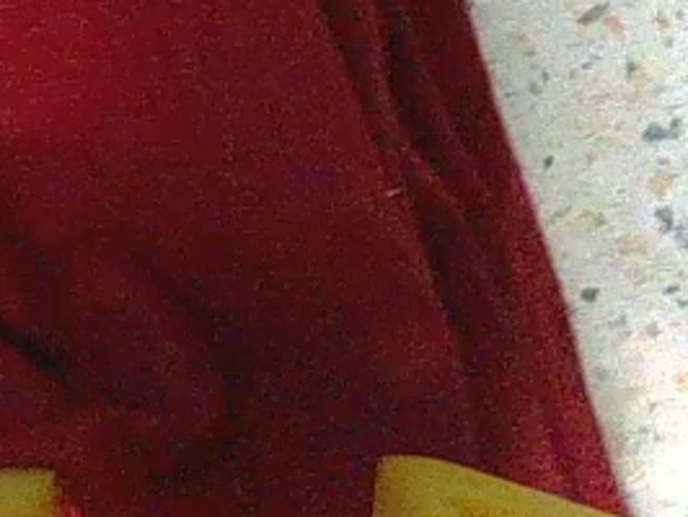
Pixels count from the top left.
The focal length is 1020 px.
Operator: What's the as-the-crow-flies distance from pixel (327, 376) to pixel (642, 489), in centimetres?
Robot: The distance is about 3.7 centimetres.
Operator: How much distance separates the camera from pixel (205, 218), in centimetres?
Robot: About 11.5 centimetres from the camera.
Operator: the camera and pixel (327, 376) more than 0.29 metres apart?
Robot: no
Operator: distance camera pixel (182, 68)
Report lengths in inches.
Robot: It's 4.3 inches away.
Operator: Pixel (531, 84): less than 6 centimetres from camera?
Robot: no
